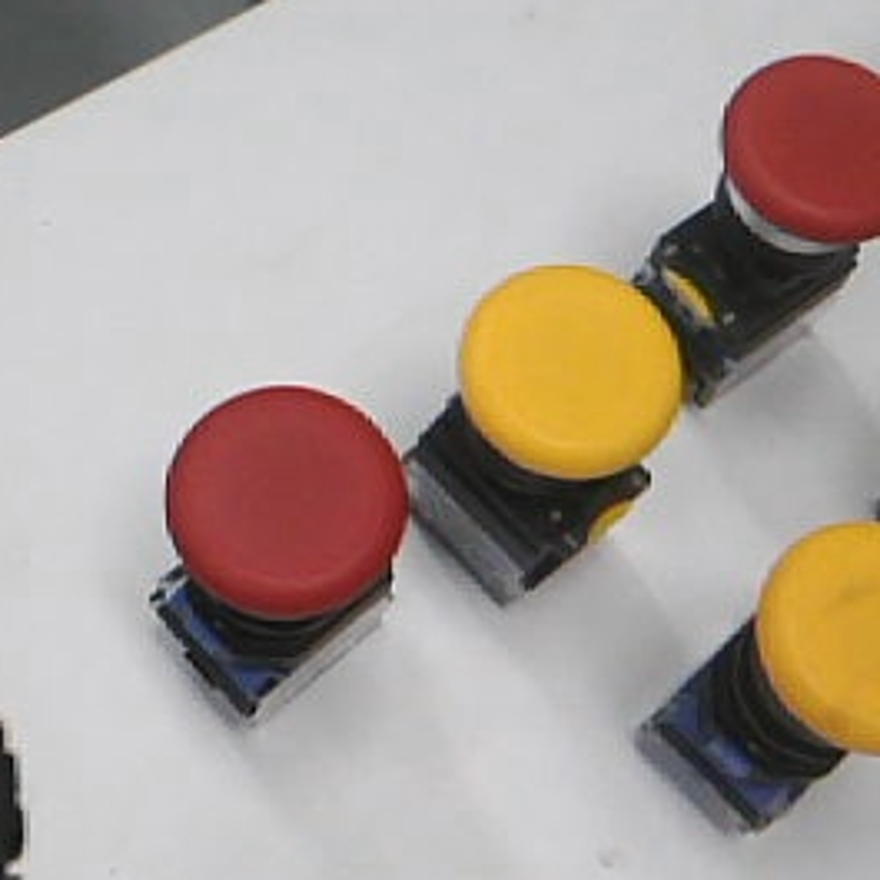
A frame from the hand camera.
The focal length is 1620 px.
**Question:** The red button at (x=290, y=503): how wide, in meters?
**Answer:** 0.037 m

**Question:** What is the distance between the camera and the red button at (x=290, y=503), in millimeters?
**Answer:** 254 mm

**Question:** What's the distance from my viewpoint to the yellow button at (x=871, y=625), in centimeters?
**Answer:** 25.9 cm

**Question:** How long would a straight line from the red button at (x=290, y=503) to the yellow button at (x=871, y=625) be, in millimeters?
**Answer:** 94 mm

